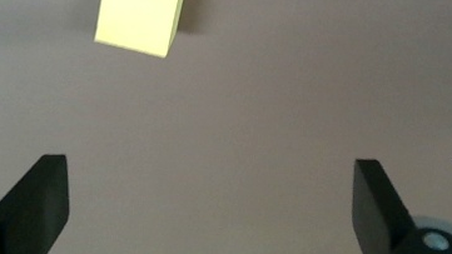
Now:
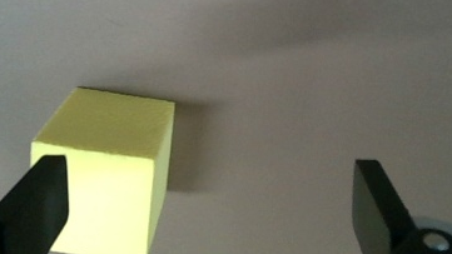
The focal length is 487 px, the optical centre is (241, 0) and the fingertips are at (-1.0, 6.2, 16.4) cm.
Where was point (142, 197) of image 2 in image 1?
[169, 8]
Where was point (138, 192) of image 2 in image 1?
[167, 4]
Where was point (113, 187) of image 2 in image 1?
out of view
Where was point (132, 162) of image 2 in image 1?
out of view
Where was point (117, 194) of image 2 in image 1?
[154, 4]
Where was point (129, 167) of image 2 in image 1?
out of view
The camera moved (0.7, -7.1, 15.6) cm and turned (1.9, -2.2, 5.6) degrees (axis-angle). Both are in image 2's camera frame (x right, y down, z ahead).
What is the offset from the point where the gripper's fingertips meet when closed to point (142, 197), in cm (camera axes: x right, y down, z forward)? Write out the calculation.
Same point in image 1: (169, 8)
Lens distortion: small
With the camera's turn undone = (169, 8) rotated by (-1.9, 2.2, -5.6) degrees = (190, 30)
Parallax in y = 30 − 197 = -167 px
Pixels from centre = 30 − 0 = 30 px
Depth = (focal length × move down − pixels from centre × move ahead) ÷ parallax = (487 × (-7.1) − 30 × 15.6) ÷ (-167) = (-3457.7 − 468) ÷ (-167) = -3925.7 ÷ (-167) = 23.5 cm
Right of the camera = (x − centre x) × depth ÷ focal length = (142 − 241) × 23.5 ÷ 487 = -4.8 cm
Down from the camera = (y − centre y) × depth ÷ focal length = (197 − 0) × 23.5 ÷ 487 = 9.5 cm
From the fingertips = (right, down, depth) − fingertips = (-4.8, 9.5, 23.5) − (-1.0, 6.2, 16.4) = (-3.8, 3.3, 7.1) cm
Would the fingertips close on that exact spot? no
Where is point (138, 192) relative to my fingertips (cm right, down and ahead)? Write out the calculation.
Same point in image 1: (167, 4)
Lens distortion: small
With the camera's turn undone = (167, 4) rotated by (-1.9, 2.2, -5.6) degrees = (187, 26)
Parallax in y = 26 − 192 = -166 px
Pixels from centre = 26 − 0 = 26 px
Depth = (focal length × move down − pixels from centre × move ahead) ÷ parallax = (487 × (-7.1) − 26 × 15.6) ÷ (-166) = (-3457.7 − 405.6) ÷ (-166) = -3863.3 ÷ (-166) = 23.3 cm
Right of the camera = (x − centre x) × depth ÷ focal length = (138 − 241) × 23.3 ÷ 487 = -4.9 cm
Down from the camera = (y − centre y) × depth ÷ focal length = (192 − 0) × 23.3 ÷ 487 = 9.2 cm
From the fingertips = (right, down, depth) − fingertips = (-4.9, 9.2, 23.3) − (-1.0, 6.2, 16.4) = (-3.9, 3.0, 6.9) cm
Would the fingertips close on that exact spot? no
